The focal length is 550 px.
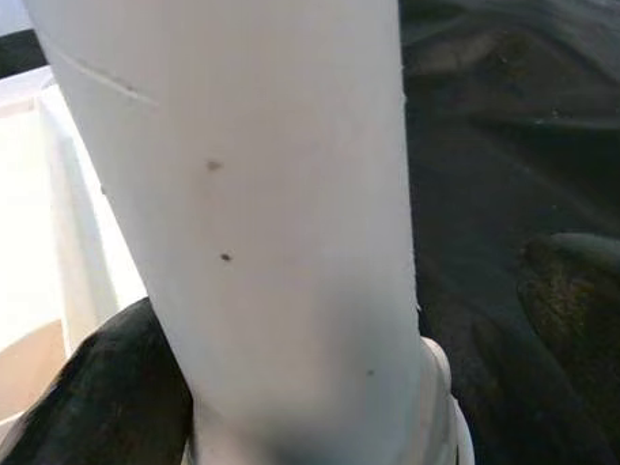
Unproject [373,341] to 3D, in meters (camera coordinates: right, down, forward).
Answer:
(0.008, 0.013, 0.067)

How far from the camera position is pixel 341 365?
0.214 feet

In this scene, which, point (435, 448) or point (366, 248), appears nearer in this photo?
point (366, 248)

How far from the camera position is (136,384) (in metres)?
0.068

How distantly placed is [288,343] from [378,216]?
1.7 cm

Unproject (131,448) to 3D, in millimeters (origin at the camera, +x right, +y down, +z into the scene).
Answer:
(-22, 26, 67)

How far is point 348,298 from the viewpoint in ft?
0.201

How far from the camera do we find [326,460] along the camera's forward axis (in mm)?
72

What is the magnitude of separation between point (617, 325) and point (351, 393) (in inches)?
1.50

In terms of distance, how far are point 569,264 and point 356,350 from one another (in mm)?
39

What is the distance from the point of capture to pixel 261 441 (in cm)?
7.2

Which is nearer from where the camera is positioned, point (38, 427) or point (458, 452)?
point (38, 427)

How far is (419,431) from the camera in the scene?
0.080 m

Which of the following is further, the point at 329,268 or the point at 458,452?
the point at 458,452

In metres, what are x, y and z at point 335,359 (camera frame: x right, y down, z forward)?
(0.003, 0.015, 0.065)

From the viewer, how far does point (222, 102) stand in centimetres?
5.1

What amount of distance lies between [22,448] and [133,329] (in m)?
0.018

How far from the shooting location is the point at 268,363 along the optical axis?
6.4 centimetres

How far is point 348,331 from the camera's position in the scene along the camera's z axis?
63mm

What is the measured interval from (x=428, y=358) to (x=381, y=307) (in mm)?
22
